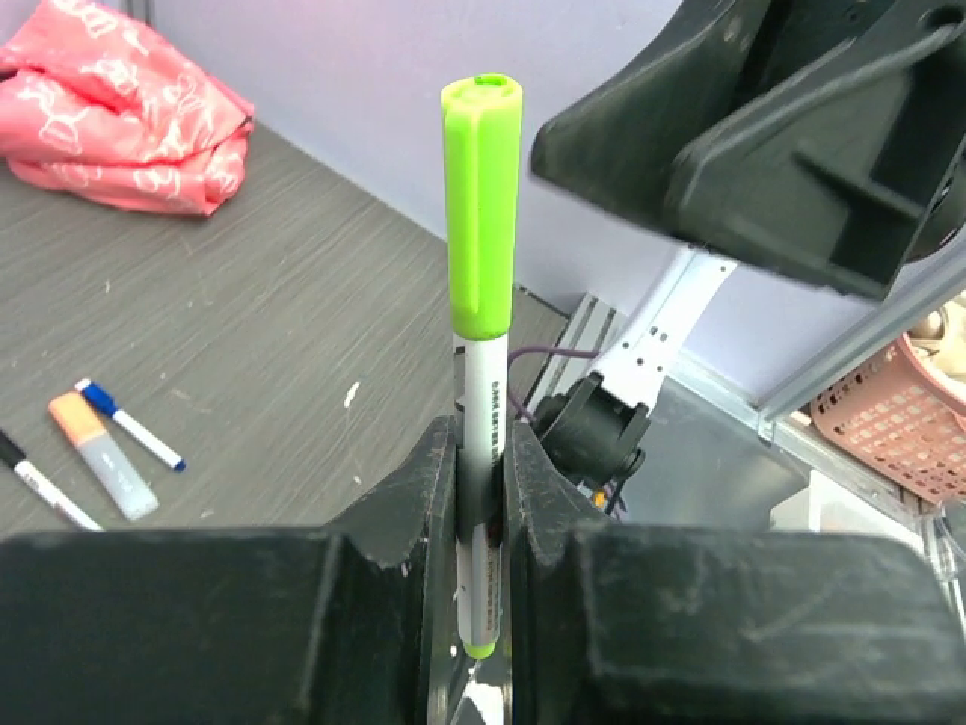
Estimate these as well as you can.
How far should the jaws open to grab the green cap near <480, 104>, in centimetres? The green cap near <480, 104> measures 1.1 centimetres across.
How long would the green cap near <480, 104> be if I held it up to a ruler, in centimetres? The span of the green cap near <480, 104> along its longest direction is 4.2 centimetres.
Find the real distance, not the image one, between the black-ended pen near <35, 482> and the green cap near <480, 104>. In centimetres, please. The black-ended pen near <35, 482> and the green cap near <480, 104> are 48.4 centimetres apart.
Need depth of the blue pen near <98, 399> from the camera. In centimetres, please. The blue pen near <98, 399> lies at roughly 47.1 centimetres from the camera.
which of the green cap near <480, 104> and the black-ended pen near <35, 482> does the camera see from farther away Comparing the green cap near <480, 104> with the black-ended pen near <35, 482>, the object at greater depth is the black-ended pen.
